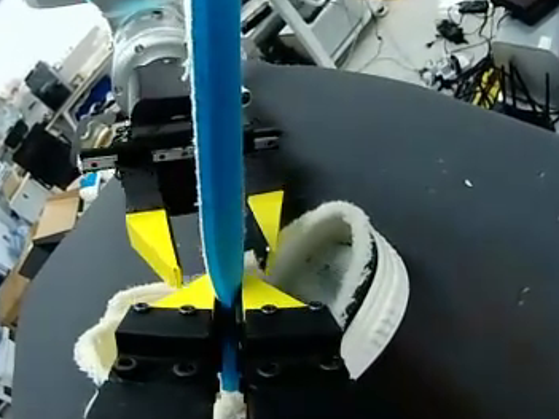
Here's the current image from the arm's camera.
The spot at pixel (483,241) further away than the spot at pixel (475,72)? True or false?
False.
Compare the depth of the spot at pixel (297,164) and the spot at pixel (211,239). Which is farther?
spot at pixel (297,164)
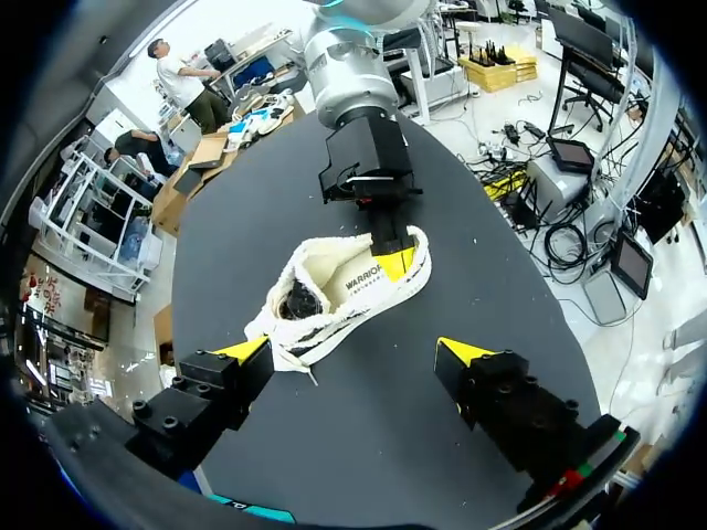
The spot at pixel (375,109) further away than the spot at pixel (439,229)? True or false?
False.
Compare the depth of the spot at pixel (166,197) and the spot at pixel (230,341). Which is farther?
spot at pixel (166,197)
